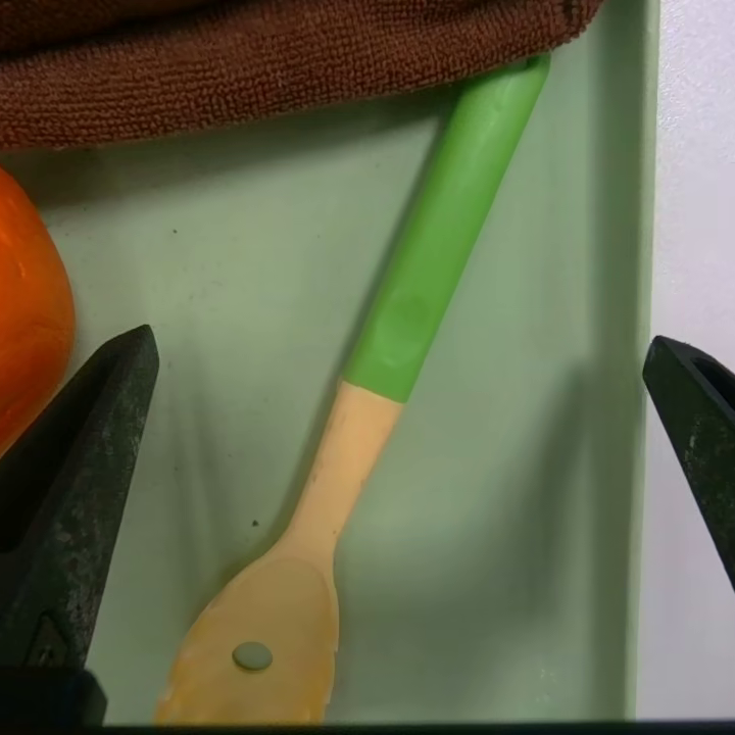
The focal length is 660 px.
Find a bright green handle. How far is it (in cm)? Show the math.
Pixel: (496, 103)
Edges: (415, 205), (478, 232)
Size in the image = √((478 − 415)² + (232 − 205)²) = 69 px
Real size ≈ 1.3 cm
Distance = focal length × real size / size in the image = 660 × 1.3 / 69 = 12.4 cm
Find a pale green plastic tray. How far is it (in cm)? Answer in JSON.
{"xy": [224, 228], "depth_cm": 14.0}
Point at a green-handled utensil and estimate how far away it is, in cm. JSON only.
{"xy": [251, 675], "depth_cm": 15.2}
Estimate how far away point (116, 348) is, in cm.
11.3
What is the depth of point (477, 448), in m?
0.152
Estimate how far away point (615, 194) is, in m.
0.138
